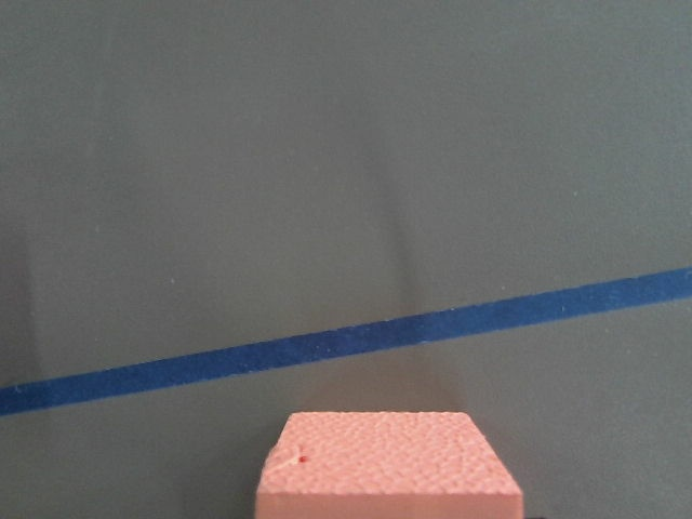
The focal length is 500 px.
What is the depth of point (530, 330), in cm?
16.9
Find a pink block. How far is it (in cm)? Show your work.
Position in the image: (337, 465)
Edge pixels: (265, 465), (503, 465)
Size in the image = 503 - 265 = 238 px
True size ≈ 5.9 cm
Distance = focal length · true size / size in the image = 500 · 5.9 / 238 = 12.4 cm
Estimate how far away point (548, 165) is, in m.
0.17
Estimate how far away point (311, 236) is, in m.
0.17
